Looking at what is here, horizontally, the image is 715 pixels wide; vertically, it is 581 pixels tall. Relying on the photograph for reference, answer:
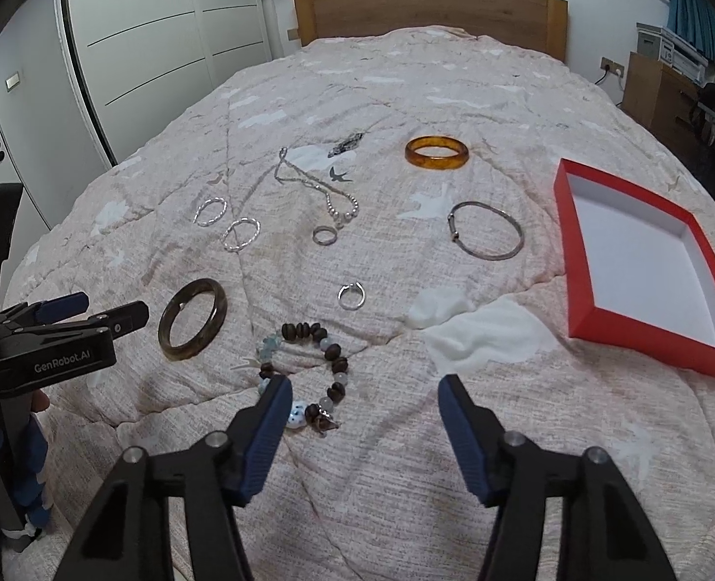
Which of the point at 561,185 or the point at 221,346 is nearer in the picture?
the point at 221,346

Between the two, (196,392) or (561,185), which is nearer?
(196,392)

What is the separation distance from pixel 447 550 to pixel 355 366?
11.7 centimetres

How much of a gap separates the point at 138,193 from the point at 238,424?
18.58 inches

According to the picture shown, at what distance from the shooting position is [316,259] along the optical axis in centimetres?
23.4

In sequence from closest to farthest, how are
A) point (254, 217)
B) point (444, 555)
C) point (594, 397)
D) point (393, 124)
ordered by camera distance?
1. point (444, 555)
2. point (594, 397)
3. point (254, 217)
4. point (393, 124)

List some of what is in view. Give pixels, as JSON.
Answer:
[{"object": "bead bracelet", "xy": [306, 362]}]

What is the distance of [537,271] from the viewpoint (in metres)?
0.203

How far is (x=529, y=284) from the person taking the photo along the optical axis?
0.198 meters

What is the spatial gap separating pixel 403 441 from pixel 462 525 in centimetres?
5.6

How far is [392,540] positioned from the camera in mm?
108

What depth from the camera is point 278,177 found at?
0.320m

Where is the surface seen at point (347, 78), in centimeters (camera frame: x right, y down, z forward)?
(-3.2, -58.1, 68.1)

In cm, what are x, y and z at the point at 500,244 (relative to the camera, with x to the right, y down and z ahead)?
(11.5, -3.8, 22.3)

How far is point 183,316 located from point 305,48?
64.41 inches

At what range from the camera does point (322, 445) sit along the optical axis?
145 mm

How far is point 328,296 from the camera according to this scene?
21.0 cm

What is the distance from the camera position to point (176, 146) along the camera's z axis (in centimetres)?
49.5
